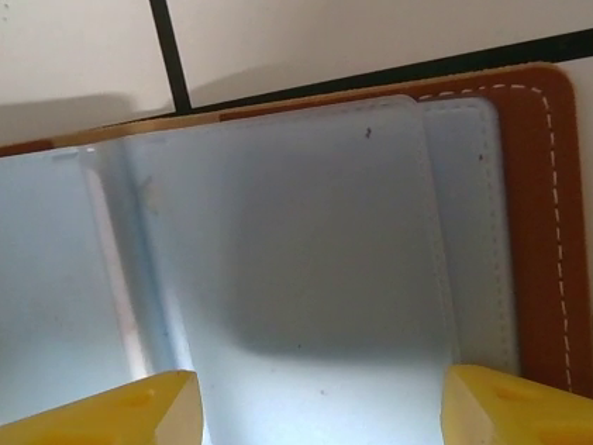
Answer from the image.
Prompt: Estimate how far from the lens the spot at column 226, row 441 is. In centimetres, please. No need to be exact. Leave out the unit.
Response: 12

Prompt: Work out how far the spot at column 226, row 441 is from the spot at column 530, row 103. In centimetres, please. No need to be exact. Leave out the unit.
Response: 9

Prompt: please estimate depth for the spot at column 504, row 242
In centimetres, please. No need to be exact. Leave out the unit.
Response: 8

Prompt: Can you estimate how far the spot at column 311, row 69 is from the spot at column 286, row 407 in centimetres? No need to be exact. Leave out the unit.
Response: 6

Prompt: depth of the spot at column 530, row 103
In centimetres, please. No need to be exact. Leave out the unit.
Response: 8

